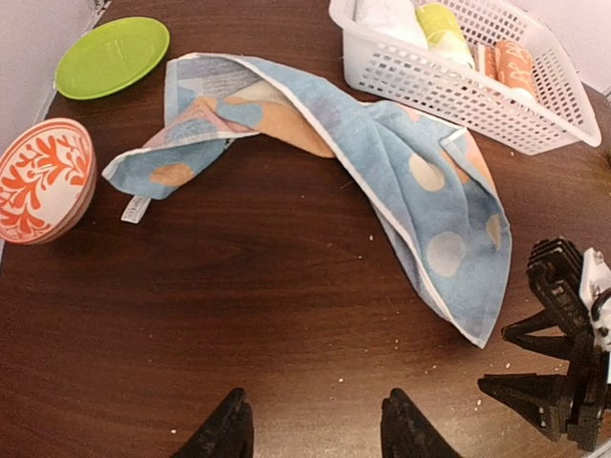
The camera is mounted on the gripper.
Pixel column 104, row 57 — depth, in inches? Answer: ~11.7 inches
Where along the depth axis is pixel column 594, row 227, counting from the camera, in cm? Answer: ~36.0 centimeters
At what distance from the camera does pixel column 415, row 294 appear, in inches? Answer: ~10.9 inches
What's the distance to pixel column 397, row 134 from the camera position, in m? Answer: ~0.308 meters
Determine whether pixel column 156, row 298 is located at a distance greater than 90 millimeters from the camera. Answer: Yes
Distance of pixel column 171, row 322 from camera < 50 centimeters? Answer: Yes
